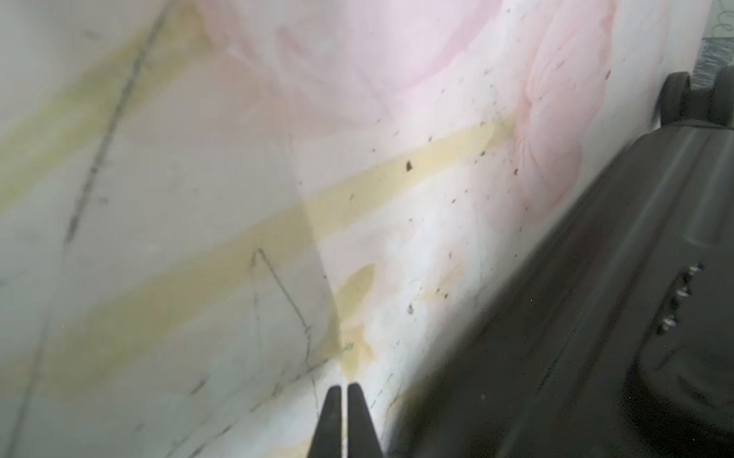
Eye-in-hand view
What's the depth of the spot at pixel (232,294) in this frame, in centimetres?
7.4 centimetres.
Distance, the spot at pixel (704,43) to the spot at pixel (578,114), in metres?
0.371 metres.
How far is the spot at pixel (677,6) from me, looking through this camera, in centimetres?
26.7 centimetres.
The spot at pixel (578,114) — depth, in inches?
7.4 inches.
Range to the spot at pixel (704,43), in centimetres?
40.8 centimetres.
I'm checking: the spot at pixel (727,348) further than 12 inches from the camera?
No.
